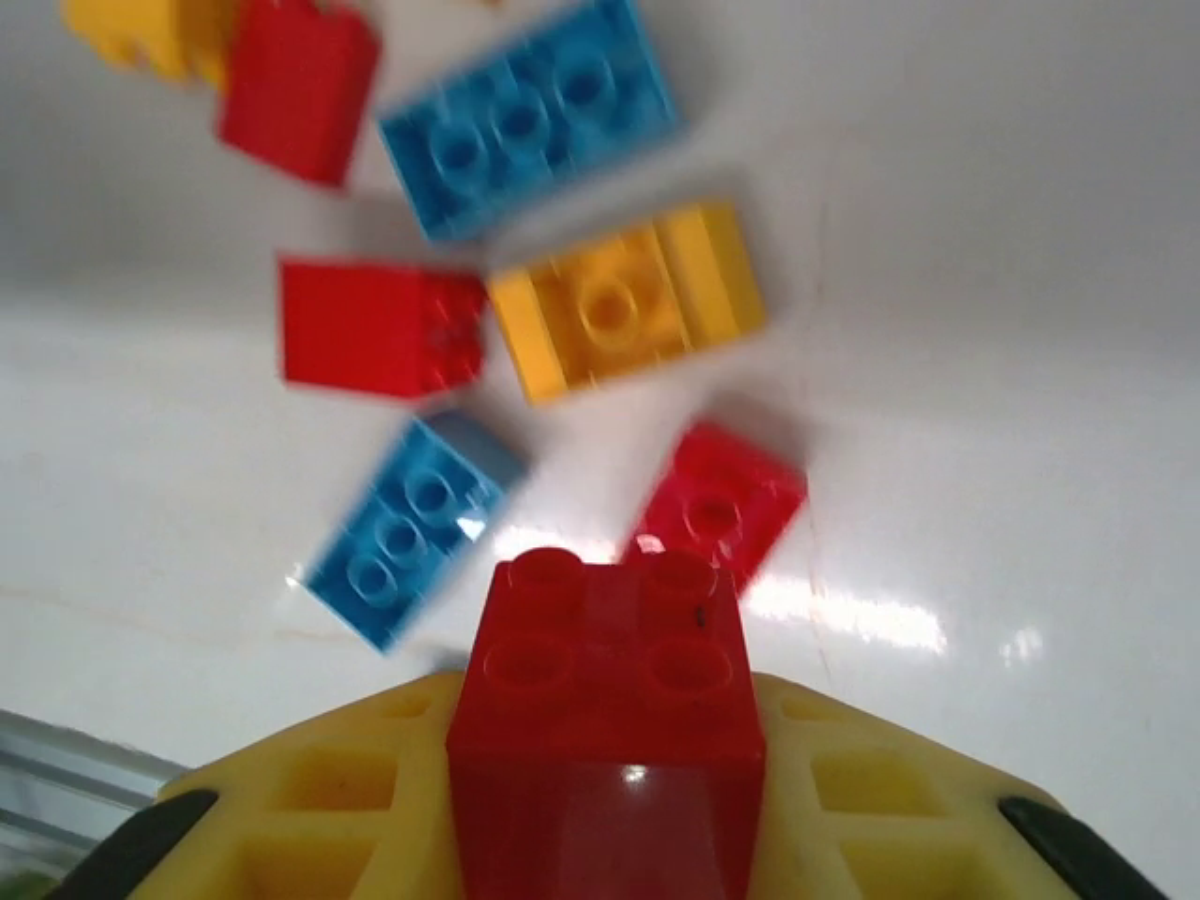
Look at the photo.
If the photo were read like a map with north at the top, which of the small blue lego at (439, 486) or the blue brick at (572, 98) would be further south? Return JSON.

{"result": "the small blue lego"}

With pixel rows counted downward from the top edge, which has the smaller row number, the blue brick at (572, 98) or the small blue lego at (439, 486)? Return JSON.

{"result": "the blue brick"}

